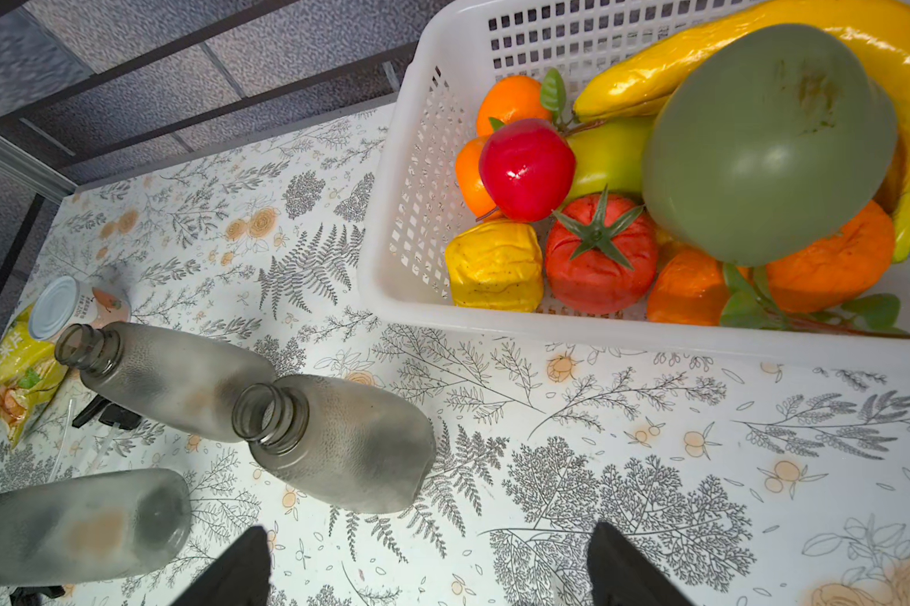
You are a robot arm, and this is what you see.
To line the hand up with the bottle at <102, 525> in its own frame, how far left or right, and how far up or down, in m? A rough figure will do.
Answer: It's 0.25 metres left and 0.17 metres down in the gripper's frame.
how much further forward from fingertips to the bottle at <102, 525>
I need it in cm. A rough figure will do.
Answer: Something like 14 centimetres.
